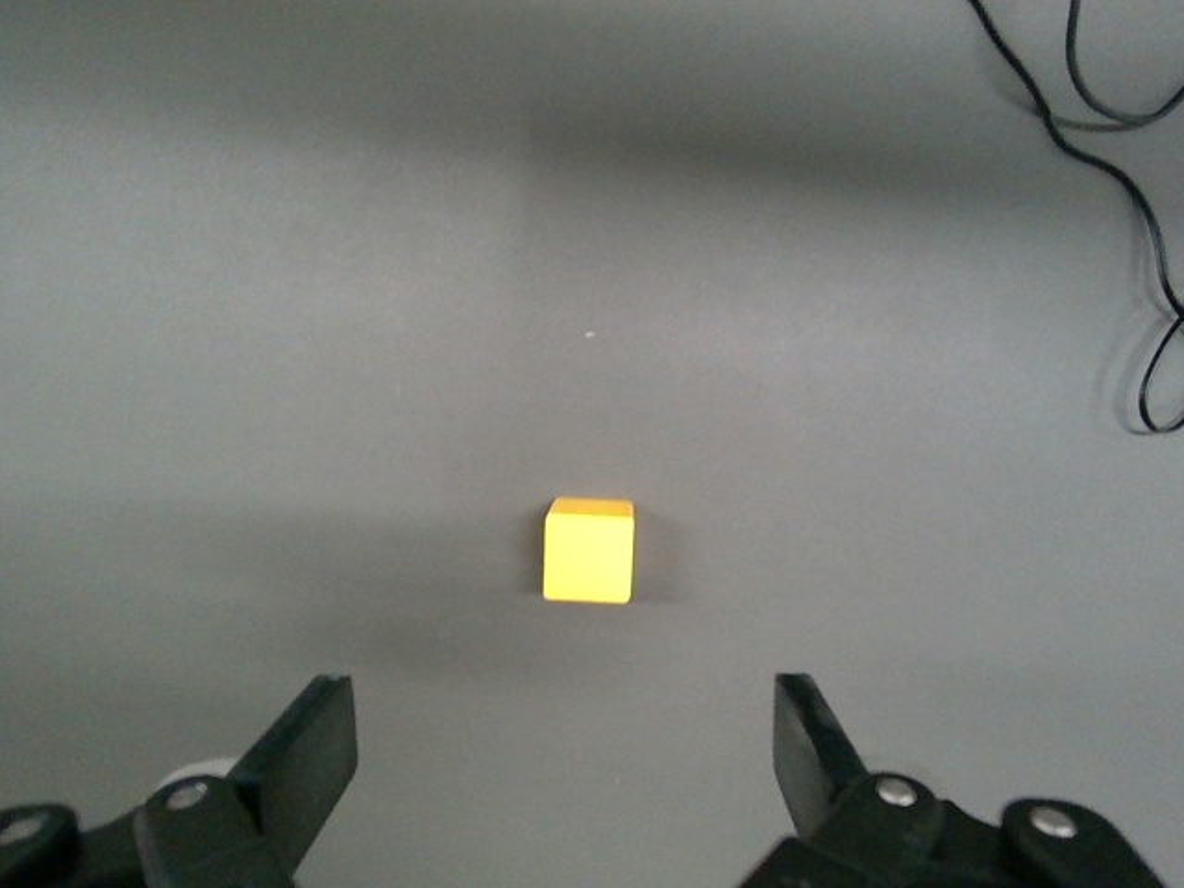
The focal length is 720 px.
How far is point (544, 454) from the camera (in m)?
0.448
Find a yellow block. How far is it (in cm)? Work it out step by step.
Position in the image: (589, 531)
Edge pixels: (544, 549), (631, 552)
Size in pixels = sqrt((631 - 544)**2 + (552 - 549)**2) = 87 px
Real size ~ 4.9 cm
Depth = focal length * real size / size in pixels = 720 * 4.9 / 87 = 40.6 cm
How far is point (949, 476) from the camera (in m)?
0.444
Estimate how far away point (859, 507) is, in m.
0.448
